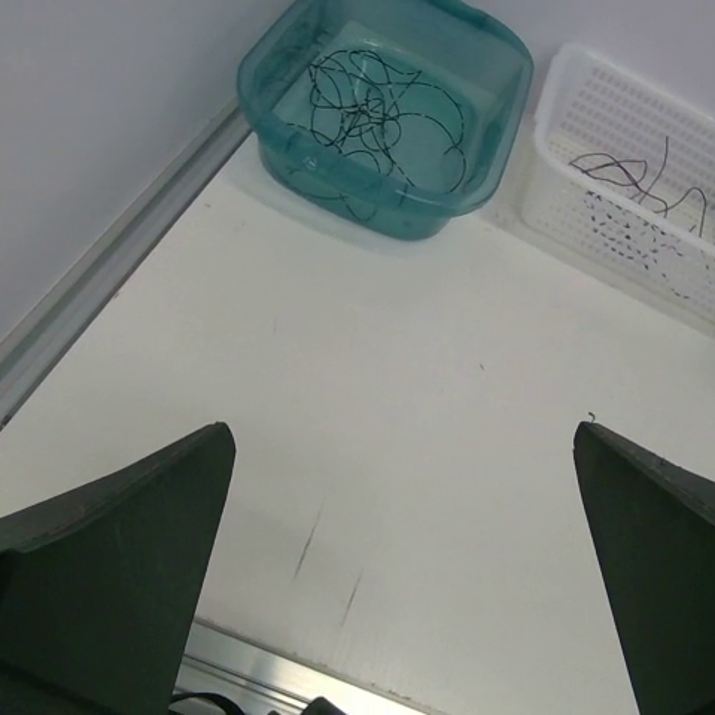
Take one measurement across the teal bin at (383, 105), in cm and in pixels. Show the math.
Actual size ≈ 25.9 cm
Opposite edges: (244, 58), (511, 147)
Size in pixels = √((511 − 244)² + (147 − 58)²) = 281 px
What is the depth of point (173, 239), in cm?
48.6
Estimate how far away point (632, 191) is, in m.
0.741
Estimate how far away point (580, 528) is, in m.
0.473
